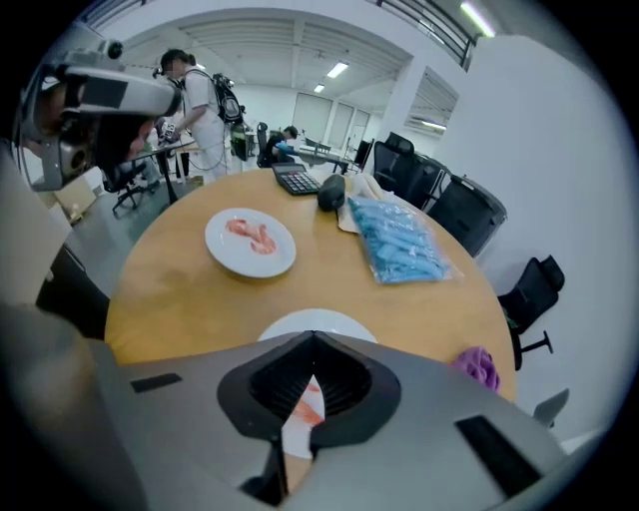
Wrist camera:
[INFO] small round white plate position in the image: (312, 322)
[INFO] the spot at pixel (362, 124) range from camera (inches): 151.9
[INFO] lens-to-spot at pixel (304, 215) distance (inches): 13.0
